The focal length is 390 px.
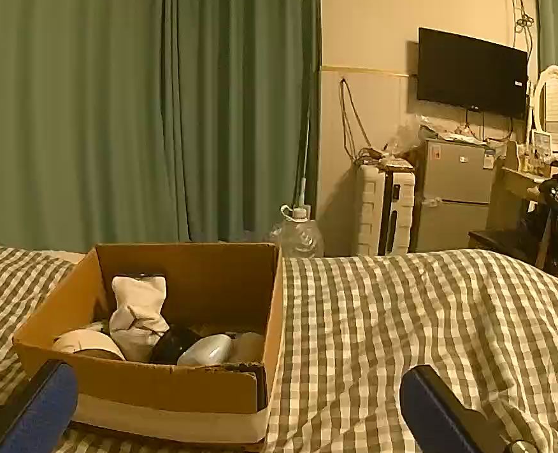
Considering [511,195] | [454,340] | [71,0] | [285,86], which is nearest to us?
[454,340]

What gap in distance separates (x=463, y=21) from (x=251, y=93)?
1.251 m

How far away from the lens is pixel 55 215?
1.136 metres

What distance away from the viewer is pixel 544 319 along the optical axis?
0.301 m

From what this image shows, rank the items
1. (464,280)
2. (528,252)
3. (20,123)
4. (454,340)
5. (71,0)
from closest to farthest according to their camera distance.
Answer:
(454,340) < (464,280) < (20,123) < (71,0) < (528,252)

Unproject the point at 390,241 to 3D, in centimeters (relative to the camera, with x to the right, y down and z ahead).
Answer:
(50.7, 6.3, 173.2)

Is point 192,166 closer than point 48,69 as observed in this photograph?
No

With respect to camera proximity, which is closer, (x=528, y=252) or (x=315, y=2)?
(x=528, y=252)

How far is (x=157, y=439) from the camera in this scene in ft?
0.875

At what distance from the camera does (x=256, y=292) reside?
386mm

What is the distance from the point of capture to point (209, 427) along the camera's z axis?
0.245 metres

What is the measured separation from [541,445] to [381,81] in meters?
1.975

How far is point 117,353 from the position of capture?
0.284 metres

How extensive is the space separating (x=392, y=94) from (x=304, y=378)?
186.9 cm

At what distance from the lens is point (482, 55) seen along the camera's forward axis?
5.725 feet

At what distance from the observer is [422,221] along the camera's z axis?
5.609 feet

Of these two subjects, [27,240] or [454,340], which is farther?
[27,240]

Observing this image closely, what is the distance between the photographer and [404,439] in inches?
8.73

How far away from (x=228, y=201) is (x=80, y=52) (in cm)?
118.1

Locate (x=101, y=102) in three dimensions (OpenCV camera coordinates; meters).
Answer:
(-0.687, -0.502, 1.387)

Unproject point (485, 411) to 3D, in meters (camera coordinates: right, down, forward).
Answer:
(0.159, 0.134, 0.242)

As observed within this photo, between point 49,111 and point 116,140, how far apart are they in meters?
0.452

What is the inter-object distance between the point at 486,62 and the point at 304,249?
1409 mm
